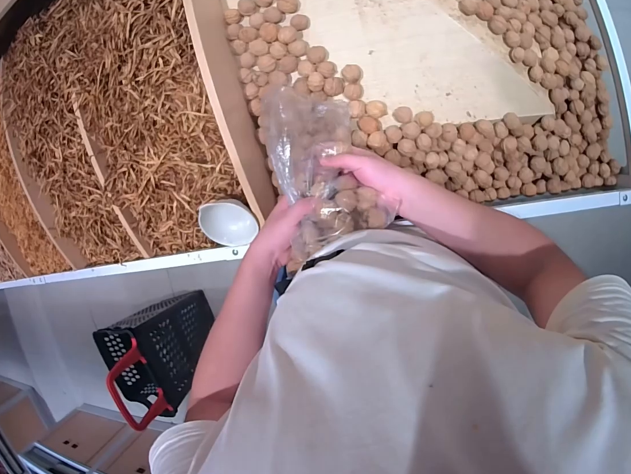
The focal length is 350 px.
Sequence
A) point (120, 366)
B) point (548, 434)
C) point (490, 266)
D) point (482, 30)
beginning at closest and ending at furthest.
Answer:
1. point (548, 434)
2. point (490, 266)
3. point (482, 30)
4. point (120, 366)

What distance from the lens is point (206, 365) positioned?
437mm

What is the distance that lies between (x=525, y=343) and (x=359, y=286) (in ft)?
0.562

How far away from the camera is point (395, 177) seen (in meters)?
0.477

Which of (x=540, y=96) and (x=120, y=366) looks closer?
(x=540, y=96)

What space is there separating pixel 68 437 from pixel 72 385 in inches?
18.59

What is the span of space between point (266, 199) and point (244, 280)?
16.7 cm

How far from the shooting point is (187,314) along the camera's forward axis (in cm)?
148.6

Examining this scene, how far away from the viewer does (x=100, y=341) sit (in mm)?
1283

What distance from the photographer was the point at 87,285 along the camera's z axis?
1.928 m

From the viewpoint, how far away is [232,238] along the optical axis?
0.634 meters

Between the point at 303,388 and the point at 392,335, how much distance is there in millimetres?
87

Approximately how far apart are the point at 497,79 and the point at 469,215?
0.916ft

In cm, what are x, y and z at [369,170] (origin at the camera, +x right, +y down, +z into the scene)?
(7.5, -9.3, 48.1)

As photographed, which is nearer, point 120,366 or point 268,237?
point 268,237

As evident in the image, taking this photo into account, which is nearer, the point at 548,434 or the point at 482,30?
the point at 548,434

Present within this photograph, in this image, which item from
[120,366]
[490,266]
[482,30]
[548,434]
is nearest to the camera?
[548,434]

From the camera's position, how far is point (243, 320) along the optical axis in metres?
0.464

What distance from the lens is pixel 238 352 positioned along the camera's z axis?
0.443 m

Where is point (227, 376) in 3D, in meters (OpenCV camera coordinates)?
(-0.115, 0.182, 0.425)

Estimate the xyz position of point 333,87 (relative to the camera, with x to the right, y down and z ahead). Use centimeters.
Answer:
(2.9, -24.6, 54.4)

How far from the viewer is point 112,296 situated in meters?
1.894

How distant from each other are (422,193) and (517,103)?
283 mm
